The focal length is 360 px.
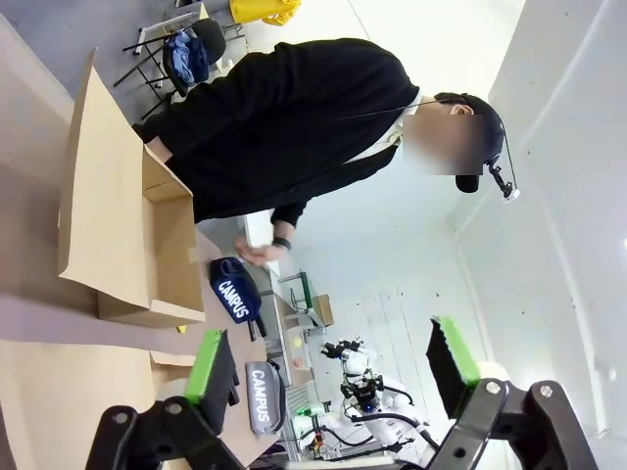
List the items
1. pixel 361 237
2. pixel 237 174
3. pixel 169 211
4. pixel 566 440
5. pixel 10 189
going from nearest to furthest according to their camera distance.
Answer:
1. pixel 566 440
2. pixel 10 189
3. pixel 169 211
4. pixel 237 174
5. pixel 361 237

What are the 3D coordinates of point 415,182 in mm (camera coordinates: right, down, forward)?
(974, -547, 3257)

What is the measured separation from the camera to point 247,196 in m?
0.869

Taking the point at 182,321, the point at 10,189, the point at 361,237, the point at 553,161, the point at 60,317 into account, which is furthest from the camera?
the point at 361,237

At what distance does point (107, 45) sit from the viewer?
69.96 inches

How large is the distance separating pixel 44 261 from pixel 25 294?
0.168ft

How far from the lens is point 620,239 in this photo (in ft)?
4.385

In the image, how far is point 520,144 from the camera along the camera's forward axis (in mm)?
2181

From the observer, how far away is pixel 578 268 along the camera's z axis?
5.700 ft

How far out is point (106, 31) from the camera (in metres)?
1.747

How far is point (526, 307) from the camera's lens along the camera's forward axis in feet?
7.823

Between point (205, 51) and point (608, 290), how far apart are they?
2.951 meters

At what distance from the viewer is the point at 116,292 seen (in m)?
0.308

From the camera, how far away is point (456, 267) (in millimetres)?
3467

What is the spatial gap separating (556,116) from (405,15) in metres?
1.311

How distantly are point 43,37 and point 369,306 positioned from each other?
336.5 centimetres

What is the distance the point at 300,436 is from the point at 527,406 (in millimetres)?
2211

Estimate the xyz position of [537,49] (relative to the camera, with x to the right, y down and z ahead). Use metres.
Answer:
(1.407, -1.199, 1.686)

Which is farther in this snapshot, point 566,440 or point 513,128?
point 513,128

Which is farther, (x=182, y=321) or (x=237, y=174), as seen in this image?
(x=237, y=174)

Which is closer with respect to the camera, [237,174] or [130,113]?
[237,174]

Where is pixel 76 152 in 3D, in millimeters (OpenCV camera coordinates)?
(-203, -75, 251)

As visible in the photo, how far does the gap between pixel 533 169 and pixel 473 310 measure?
1.631 meters
